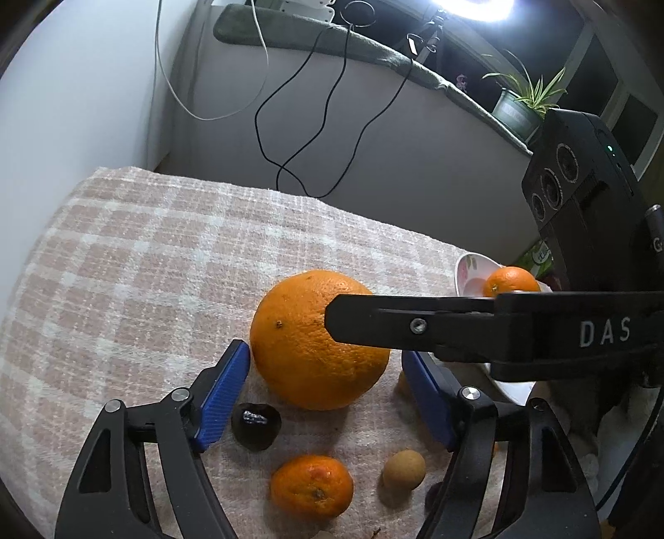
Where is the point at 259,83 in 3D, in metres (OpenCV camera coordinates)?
(-0.117, -0.328, 0.333)

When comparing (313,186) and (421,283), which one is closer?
(421,283)

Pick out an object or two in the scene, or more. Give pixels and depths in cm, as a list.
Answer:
- checked tablecloth (158, 257): 14.7 cm
- mandarin (311, 485): 8.3 cm
- small brown round fruit (405, 471): 10.6 cm
- smaller orange (513, 282): 20.1 cm
- dark cherry-like fruit (255, 421): 10.2 cm

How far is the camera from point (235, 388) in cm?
9.2

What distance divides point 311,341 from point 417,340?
0.158 ft

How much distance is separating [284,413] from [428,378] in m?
0.083

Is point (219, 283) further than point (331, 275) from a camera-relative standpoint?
Yes

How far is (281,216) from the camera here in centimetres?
21.5

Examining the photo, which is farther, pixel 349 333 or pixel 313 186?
pixel 313 186

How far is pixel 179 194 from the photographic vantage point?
0.607ft

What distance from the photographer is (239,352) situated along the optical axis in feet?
0.340

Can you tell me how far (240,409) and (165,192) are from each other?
185mm

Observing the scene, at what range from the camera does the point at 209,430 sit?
0.065 m

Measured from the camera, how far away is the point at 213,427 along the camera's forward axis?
0.068m

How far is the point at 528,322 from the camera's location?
0.131 feet

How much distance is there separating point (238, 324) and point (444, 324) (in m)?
0.120

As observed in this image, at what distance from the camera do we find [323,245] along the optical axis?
21.3 cm

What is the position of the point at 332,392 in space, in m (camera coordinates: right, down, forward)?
(0.002, 0.051, 0.104)
